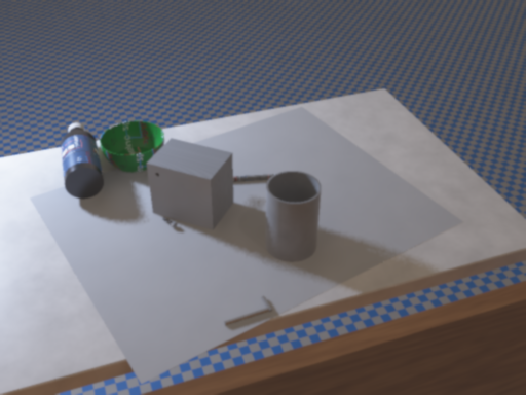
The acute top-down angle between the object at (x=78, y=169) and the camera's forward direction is 17°.
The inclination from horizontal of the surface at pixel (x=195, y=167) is 0°.
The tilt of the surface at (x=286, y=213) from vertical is 0°.
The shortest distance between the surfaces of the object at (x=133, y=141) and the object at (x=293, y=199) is 23.7 centimeters.
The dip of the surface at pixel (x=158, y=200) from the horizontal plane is 90°.
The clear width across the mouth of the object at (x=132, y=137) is 11.2 centimeters.
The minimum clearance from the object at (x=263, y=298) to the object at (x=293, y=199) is 8.1 centimeters.
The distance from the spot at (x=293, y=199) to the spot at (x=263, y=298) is 17.2 centimeters.
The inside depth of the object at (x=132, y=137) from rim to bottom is 4.6 centimeters.
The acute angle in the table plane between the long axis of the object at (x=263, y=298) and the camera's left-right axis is 24°.
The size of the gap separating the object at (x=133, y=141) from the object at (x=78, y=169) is 0.6 centimeters.
